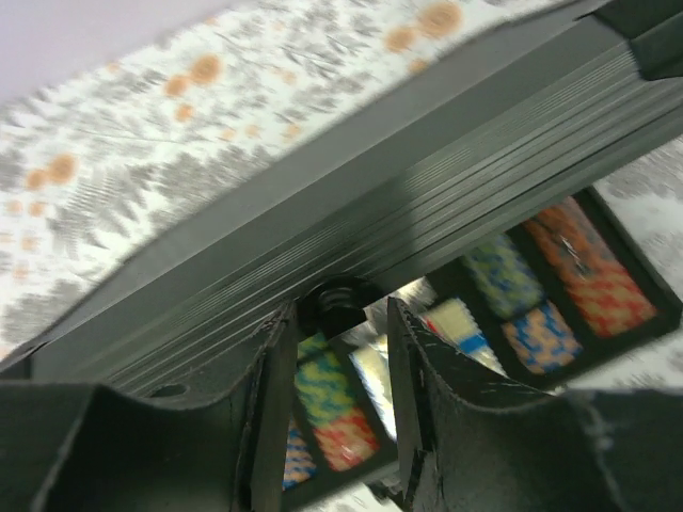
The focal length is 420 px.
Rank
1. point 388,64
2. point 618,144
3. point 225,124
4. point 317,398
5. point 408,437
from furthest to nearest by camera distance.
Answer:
point 225,124 → point 388,64 → point 317,398 → point 618,144 → point 408,437

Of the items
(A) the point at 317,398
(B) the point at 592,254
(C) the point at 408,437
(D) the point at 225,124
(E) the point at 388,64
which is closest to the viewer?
(C) the point at 408,437

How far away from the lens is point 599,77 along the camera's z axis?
14.4 centimetres

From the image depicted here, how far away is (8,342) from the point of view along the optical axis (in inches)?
18.68

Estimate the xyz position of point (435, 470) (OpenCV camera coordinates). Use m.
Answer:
(0.015, 0.037, 0.071)

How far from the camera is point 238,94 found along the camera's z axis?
0.448 meters

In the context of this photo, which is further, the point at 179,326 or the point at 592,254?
the point at 592,254

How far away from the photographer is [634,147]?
15.6 centimetres

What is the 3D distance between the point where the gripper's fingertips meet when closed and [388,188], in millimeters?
48

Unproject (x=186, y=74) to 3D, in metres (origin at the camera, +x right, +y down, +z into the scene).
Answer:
(-0.185, -0.209, 0.474)

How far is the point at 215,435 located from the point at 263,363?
3.9 centimetres

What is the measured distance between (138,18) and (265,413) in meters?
0.534

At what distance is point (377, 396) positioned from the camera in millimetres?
295

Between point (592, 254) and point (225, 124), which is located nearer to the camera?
point (592, 254)

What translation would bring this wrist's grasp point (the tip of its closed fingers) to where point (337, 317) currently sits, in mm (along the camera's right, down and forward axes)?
(-2, 3, 11)

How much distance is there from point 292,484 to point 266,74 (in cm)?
39.0

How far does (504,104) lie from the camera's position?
148mm

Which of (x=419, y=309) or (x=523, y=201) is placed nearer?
(x=523, y=201)

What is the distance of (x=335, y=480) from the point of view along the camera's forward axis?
29.7 centimetres

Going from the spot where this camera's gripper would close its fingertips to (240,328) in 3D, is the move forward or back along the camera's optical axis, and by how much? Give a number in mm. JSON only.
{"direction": "forward", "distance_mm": 28}

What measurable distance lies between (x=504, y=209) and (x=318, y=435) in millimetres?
215

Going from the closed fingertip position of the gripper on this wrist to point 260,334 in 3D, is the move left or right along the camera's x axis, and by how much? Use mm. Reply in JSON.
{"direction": "left", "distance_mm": 21}

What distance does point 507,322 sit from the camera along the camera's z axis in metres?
0.277

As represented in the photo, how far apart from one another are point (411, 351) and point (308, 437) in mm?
243

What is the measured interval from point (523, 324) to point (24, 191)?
58.2 centimetres

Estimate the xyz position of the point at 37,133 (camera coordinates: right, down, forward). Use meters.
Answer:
(-0.392, -0.156, 0.522)

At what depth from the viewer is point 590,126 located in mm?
152
